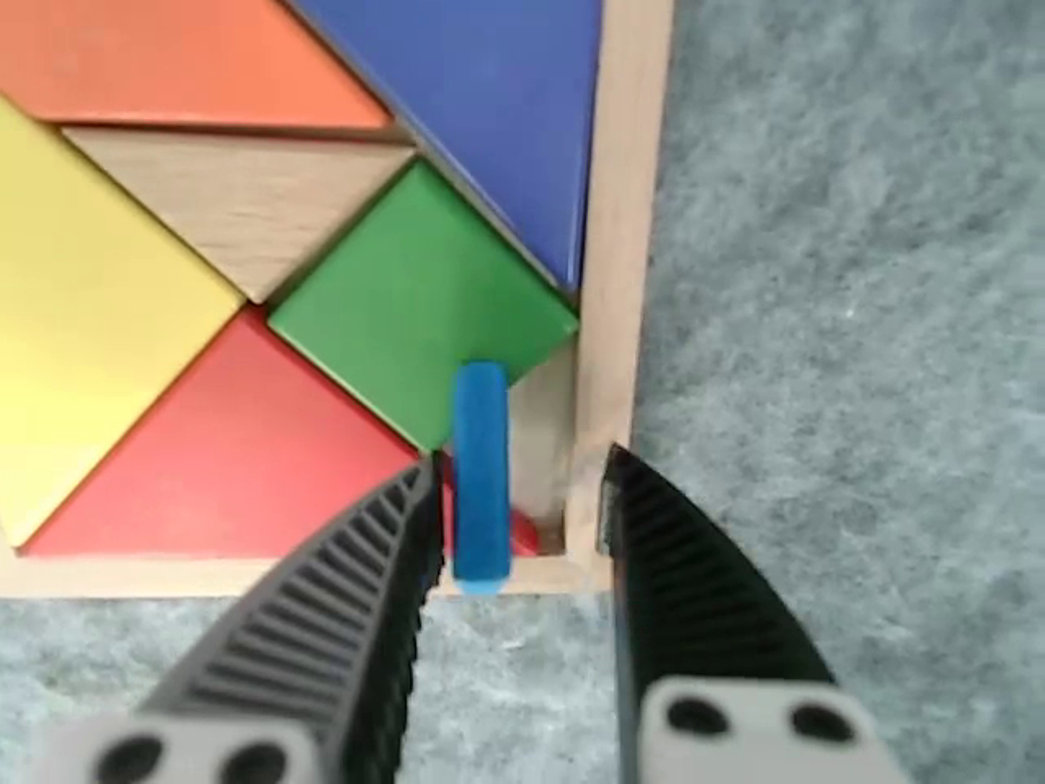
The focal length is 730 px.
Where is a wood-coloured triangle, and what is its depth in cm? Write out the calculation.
Pixel: (245, 196)
Edges: (230, 281), (239, 136)
Apparent size = √((239 - 230)² + (281 - 136)²) = 145 px
True size ≈ 2.1 cm
Depth = focal length × true size / apparent size = 730 × 2.1 / 145 = 10.6 cm
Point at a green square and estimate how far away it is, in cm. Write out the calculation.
Pixel: (417, 302)
Edges: (350, 391), (500, 241)
Apparent size = √((500 - 350)² + (391 - 241)²) = 212 px
True size ≈ 3.5 cm
Depth = focal length × true size / apparent size = 730 × 3.5 / 212 = 12.1 cm
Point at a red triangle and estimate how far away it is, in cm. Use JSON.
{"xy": [229, 449], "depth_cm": 12.5}
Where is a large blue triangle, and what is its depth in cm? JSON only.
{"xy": [490, 98], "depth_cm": 10.5}
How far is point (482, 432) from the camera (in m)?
0.116
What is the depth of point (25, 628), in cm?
15.1
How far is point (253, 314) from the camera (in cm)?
11.6
